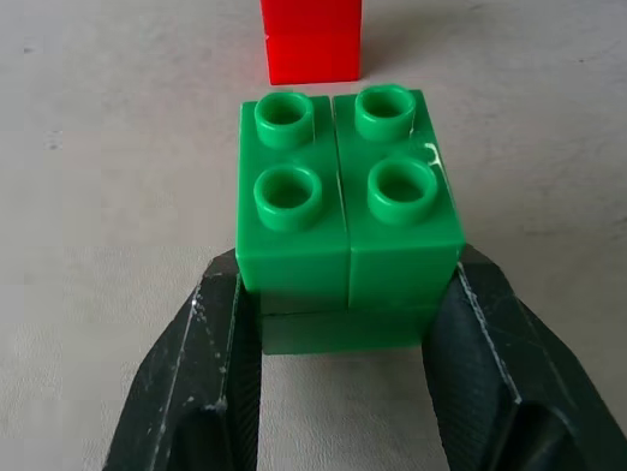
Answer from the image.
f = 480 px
1. Length of the straight line joining the point at <382, 179> and the red cube at <310, 10>? Roughly is fine.
It comes to 10 cm.
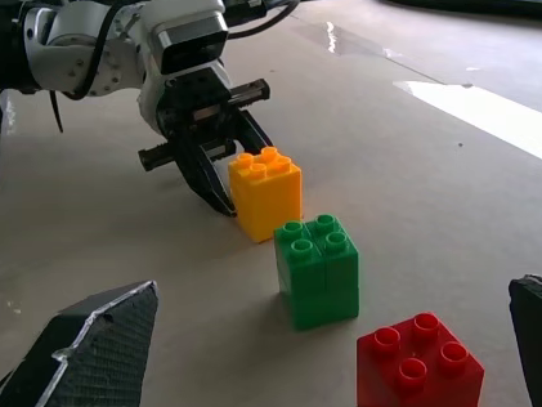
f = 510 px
2. Length of the straight line joining the red cube at <420, 387> and the point at <381, 63>? Roughly is fine.
It comes to 42 cm.
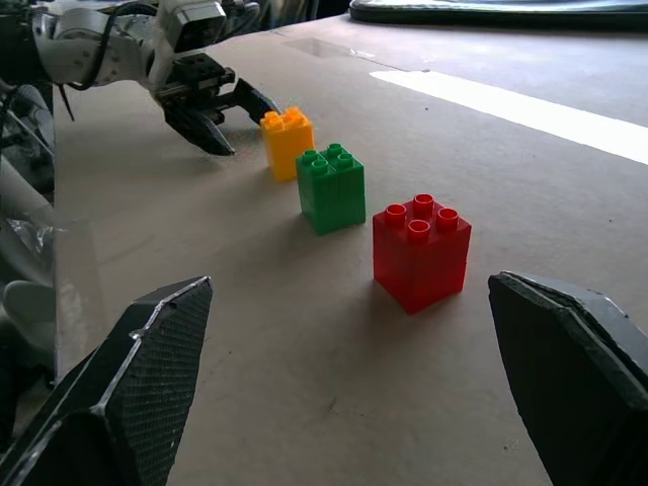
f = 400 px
3. Length of the straight line joining the point at <197, 26> and the point at <585, 359>? Roughly is fine.
It comes to 33 cm.
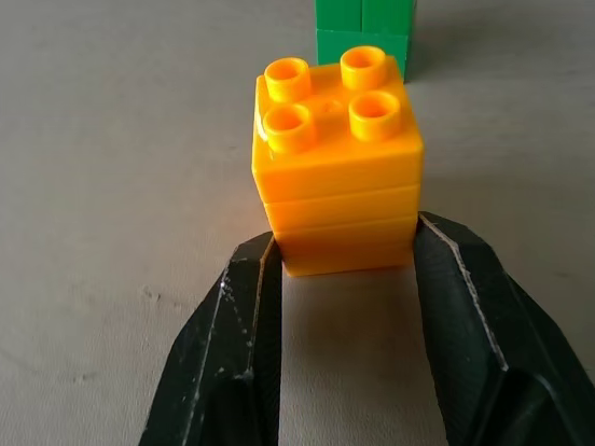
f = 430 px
4. Length of the straight line joining the point at <18, 298> and the green cube at <364, 11>? Roughly is fine.
It comes to 13 cm.
